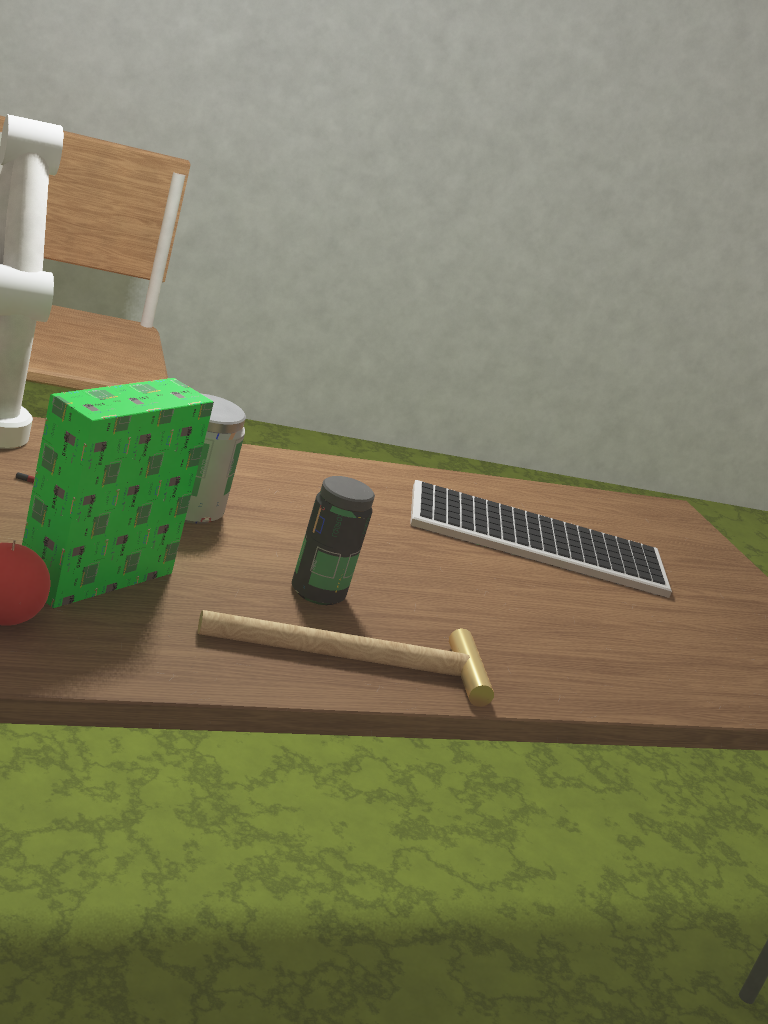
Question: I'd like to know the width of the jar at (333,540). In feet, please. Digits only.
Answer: 0.2

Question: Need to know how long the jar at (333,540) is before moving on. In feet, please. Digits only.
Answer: 0.5

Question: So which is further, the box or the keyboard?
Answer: keyboard

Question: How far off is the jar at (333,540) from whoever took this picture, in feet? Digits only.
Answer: 4.6

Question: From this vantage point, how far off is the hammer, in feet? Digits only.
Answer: 4.5

